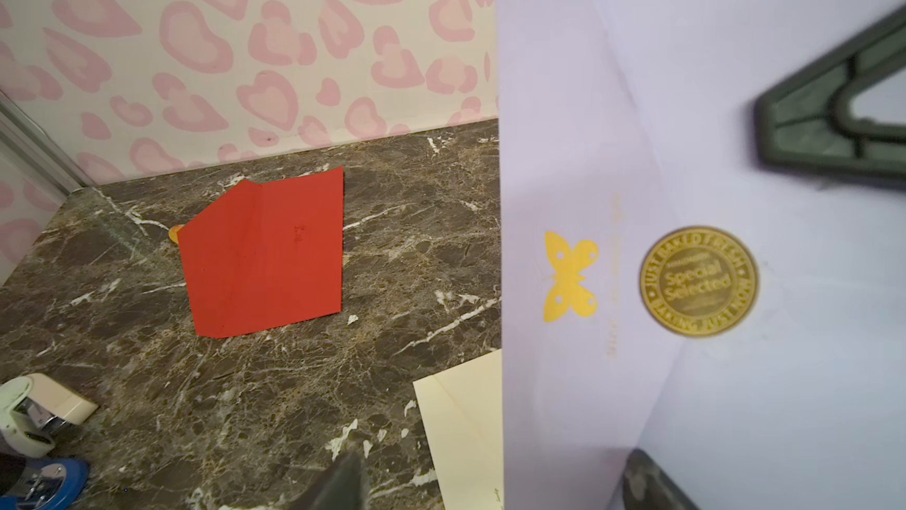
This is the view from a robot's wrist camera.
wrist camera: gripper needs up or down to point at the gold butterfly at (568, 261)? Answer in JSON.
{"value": "up"}
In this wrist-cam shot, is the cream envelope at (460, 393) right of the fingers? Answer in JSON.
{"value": false}
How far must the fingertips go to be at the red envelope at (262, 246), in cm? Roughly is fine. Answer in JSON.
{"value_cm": 39}
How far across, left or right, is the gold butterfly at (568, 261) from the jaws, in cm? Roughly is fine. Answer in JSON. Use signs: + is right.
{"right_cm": 2}
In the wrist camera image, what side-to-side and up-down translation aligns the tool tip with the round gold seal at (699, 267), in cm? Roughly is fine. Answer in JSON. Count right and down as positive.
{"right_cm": 5, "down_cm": -5}
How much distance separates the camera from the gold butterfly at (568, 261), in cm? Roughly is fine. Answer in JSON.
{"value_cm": 9}
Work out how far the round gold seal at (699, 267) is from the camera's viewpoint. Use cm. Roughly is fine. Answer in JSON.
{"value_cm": 8}
